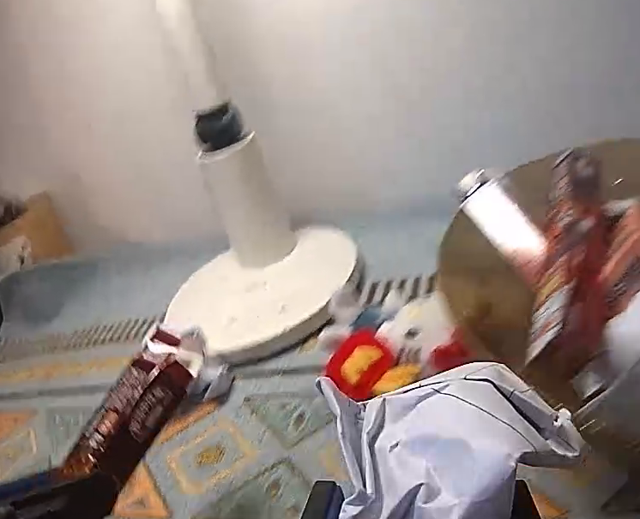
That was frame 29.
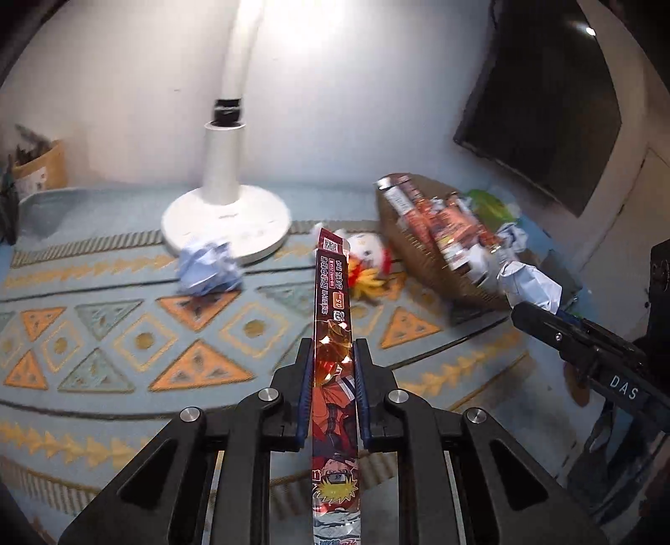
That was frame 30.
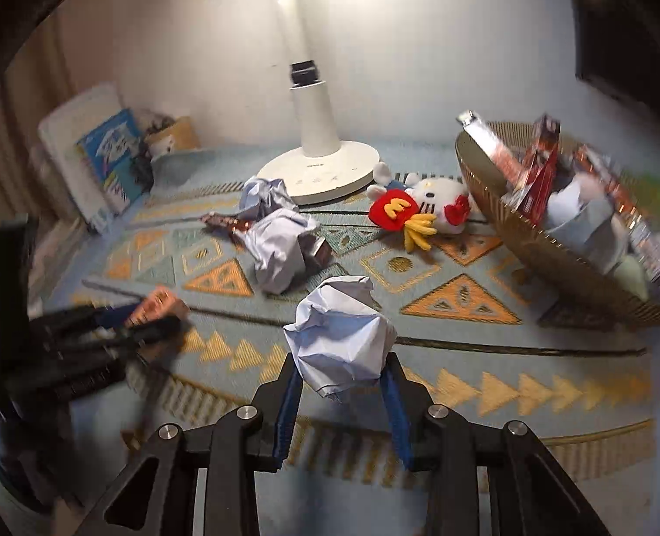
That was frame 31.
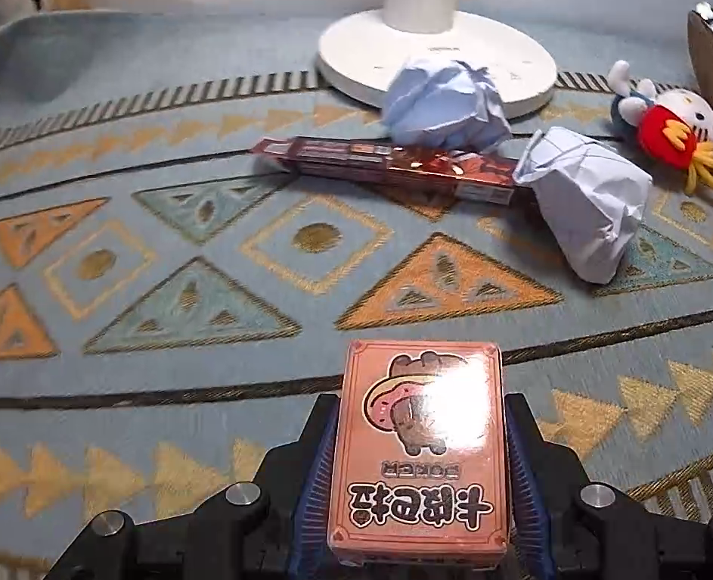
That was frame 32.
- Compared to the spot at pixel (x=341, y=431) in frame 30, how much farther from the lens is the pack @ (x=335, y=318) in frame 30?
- 0.04 m
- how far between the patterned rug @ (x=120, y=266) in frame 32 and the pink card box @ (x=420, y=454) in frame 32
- 0.15 m
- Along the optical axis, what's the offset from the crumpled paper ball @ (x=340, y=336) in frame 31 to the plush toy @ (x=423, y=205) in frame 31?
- 0.10 m
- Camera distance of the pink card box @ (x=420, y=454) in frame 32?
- 0.10 m
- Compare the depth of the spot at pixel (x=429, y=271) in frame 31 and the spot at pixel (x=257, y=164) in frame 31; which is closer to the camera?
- The spot at pixel (x=429, y=271) in frame 31
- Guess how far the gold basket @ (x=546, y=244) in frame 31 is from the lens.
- 0.10 m
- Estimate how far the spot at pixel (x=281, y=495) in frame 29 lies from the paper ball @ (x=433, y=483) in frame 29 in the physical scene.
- 0.17 m
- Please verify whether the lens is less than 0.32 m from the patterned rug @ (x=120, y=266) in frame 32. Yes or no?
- Yes
